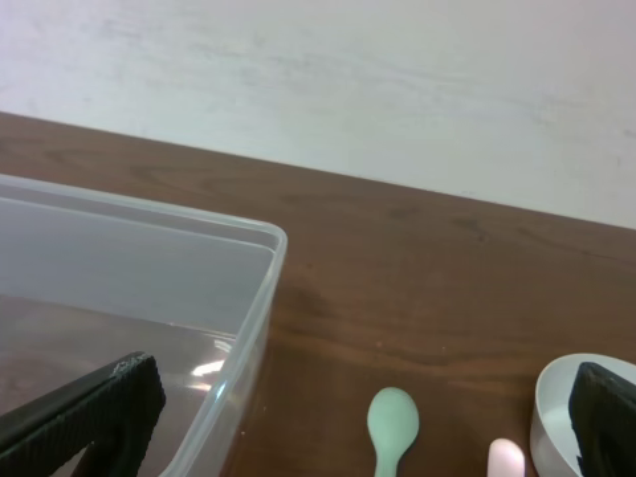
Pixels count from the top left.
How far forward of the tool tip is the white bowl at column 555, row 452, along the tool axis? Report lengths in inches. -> 3.7 inches
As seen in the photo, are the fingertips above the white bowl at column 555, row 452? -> Yes
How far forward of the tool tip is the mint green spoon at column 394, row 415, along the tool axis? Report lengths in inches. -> 5.3 inches
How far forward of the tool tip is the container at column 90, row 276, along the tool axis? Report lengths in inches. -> 7.8 inches
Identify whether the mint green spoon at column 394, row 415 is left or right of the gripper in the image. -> Right
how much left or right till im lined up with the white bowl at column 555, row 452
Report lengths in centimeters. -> Right by 10.8 centimeters
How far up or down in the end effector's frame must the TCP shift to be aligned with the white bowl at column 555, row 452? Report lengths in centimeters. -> Down by 13.4 centimeters
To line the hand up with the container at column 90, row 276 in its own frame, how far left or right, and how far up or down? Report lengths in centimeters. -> Left by 19.8 centimeters; down by 8.5 centimeters
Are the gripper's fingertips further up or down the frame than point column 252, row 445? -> Up
